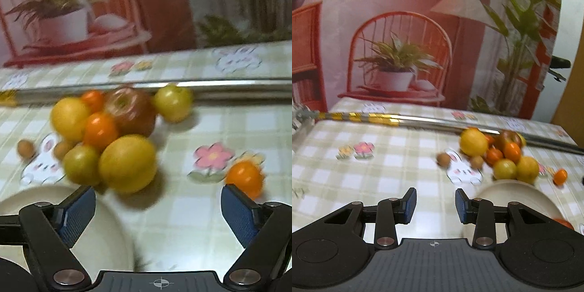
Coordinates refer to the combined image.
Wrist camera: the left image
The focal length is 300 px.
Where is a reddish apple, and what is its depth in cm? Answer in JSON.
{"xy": [130, 109], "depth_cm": 32.7}
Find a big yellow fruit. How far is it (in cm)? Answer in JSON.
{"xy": [127, 164], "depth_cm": 27.2}
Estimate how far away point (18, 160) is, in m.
0.384
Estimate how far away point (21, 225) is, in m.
0.083
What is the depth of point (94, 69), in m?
0.556
